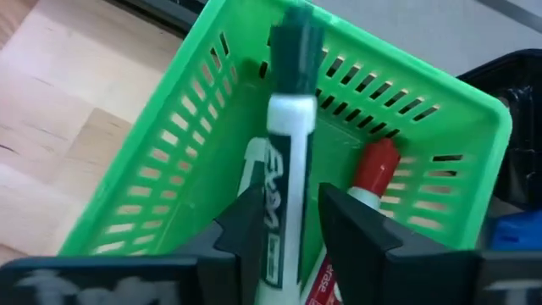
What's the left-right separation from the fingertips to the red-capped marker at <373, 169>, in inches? Roughly 1.5 in right for the red-capped marker at <373, 169>.
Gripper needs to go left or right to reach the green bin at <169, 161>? Left.
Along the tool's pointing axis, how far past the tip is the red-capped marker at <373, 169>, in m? Around 0.023 m forward.
